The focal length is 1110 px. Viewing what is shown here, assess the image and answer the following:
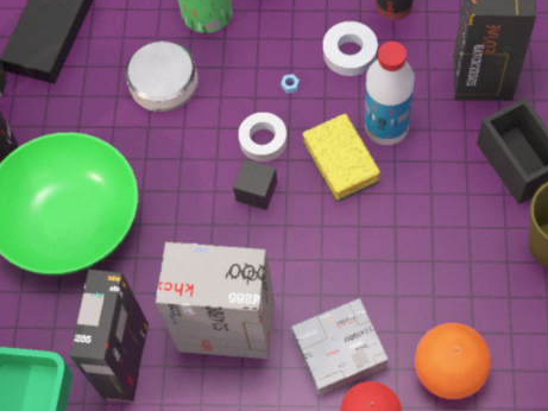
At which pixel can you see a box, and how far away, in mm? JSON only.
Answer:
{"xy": [109, 335], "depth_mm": 1080}

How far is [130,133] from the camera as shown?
1.355 meters

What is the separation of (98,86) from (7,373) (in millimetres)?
372

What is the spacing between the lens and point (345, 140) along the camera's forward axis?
1.301 metres

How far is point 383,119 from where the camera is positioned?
50.08 inches

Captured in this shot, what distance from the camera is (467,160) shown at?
51.74 inches

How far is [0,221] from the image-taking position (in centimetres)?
128.6

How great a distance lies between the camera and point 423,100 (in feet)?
4.433

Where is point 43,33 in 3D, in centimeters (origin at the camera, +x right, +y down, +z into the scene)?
(-28.5, -21.2, 138.7)

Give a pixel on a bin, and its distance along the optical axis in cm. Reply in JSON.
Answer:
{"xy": [524, 147], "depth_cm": 131.4}

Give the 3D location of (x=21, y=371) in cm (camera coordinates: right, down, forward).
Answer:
(-27.7, 18.3, 123.6)

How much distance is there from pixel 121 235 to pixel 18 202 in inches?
5.89

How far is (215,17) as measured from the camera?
1.375m

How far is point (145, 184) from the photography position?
4.348 feet
